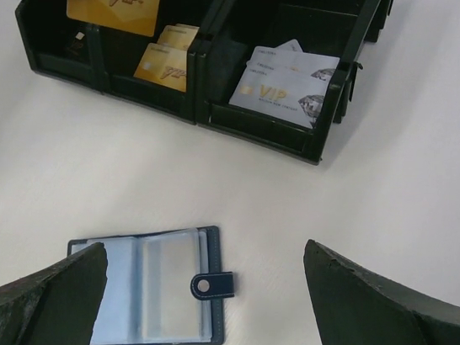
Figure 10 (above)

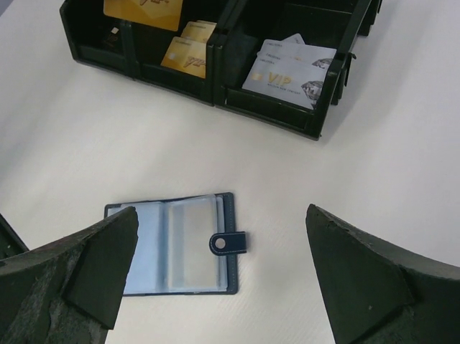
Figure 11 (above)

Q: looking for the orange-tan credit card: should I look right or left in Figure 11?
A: left
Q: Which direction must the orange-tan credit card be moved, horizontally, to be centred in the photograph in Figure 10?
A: right
